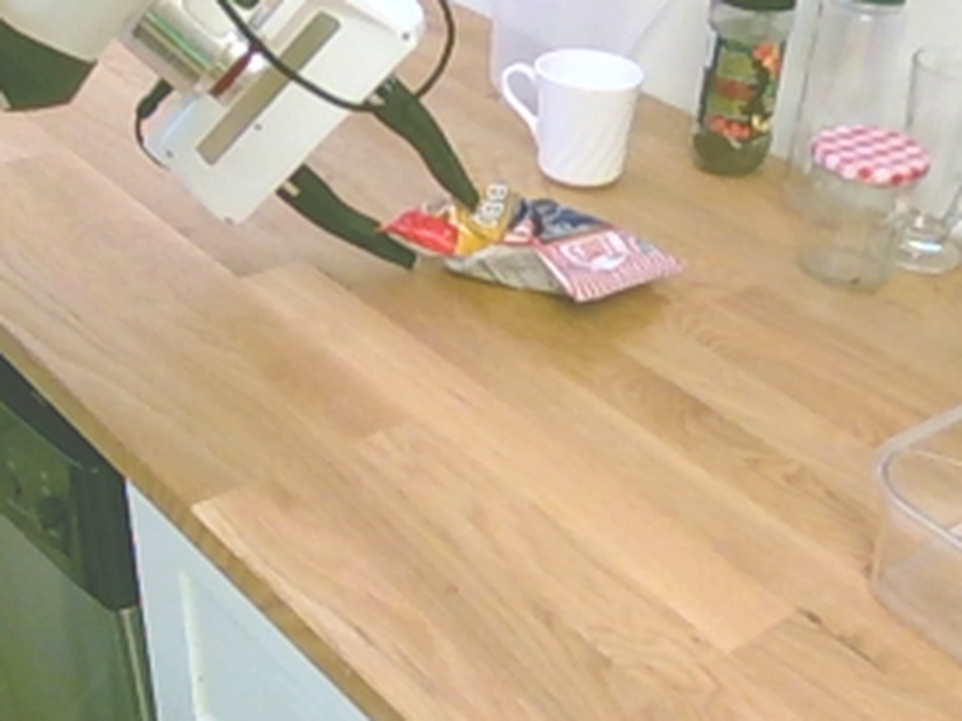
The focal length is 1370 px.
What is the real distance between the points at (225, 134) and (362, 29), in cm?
12.3
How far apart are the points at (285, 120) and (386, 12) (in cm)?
10.3
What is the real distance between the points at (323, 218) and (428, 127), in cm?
9.8
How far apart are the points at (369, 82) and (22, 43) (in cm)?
21.6
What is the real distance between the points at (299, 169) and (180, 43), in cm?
11.8
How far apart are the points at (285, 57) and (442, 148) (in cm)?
11.0
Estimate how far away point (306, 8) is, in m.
0.802
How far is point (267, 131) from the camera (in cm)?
86.2
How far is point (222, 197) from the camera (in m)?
0.899
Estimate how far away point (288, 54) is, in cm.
82.7
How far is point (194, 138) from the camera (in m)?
0.874
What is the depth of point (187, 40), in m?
0.798
